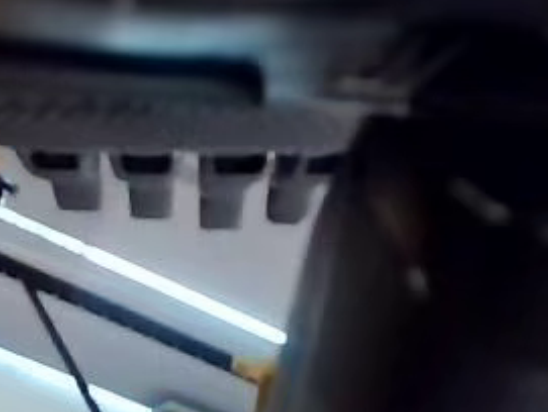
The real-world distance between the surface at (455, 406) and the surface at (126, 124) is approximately 4 cm.
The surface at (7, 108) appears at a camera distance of 6 cm.
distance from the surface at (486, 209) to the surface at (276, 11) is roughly 2 cm
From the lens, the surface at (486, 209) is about 5 cm away.
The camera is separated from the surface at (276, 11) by 5 cm.
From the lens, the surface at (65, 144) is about 7 cm away.
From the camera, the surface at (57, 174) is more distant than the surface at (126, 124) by 3 cm.
